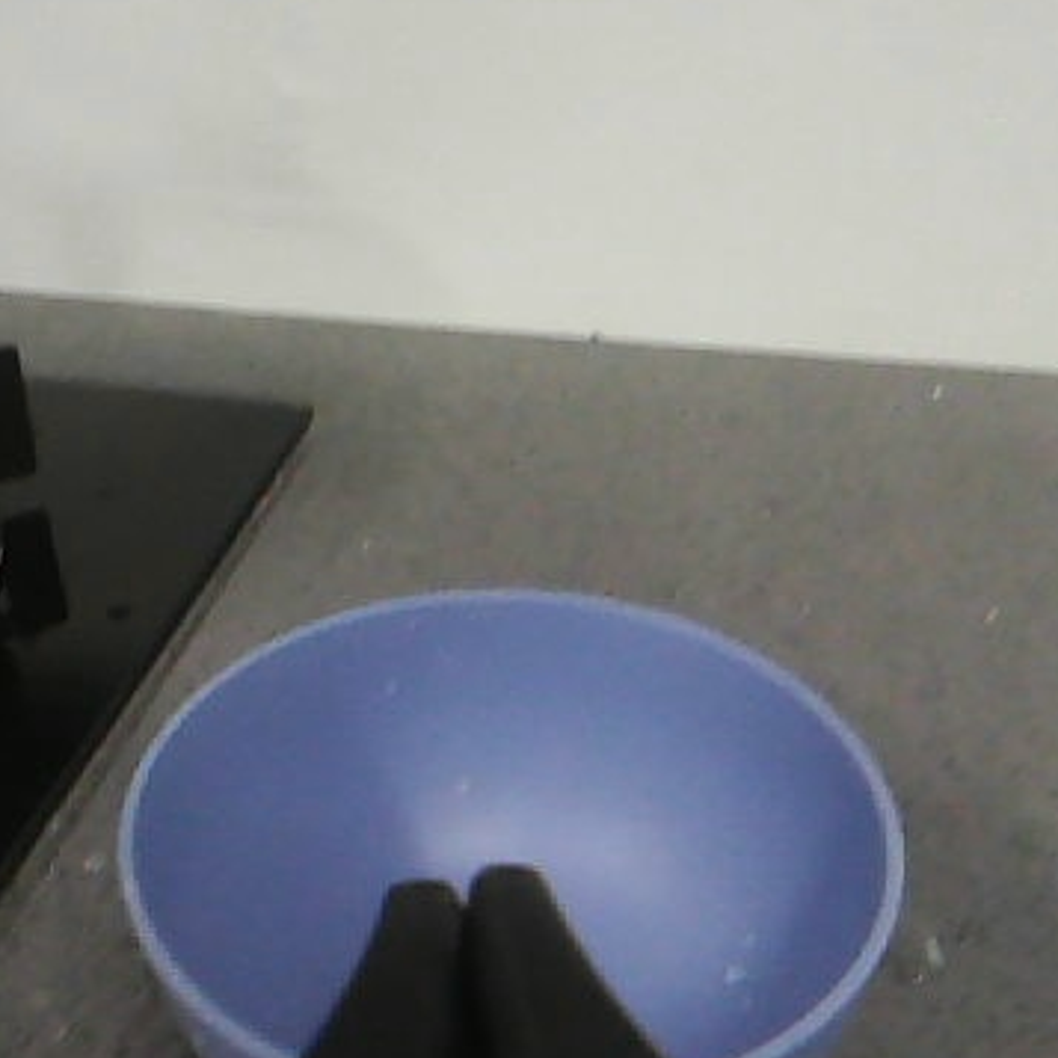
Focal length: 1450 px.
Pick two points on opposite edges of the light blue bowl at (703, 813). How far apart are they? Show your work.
Actual span ≈ 14.7 cm
Opposite edges: (122, 833), (903, 879)
Apparent span = √((903 − 122)² + (879 − 833)²) = 782 px
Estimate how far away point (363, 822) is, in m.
0.343
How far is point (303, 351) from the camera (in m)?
0.636
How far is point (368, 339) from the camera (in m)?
0.645
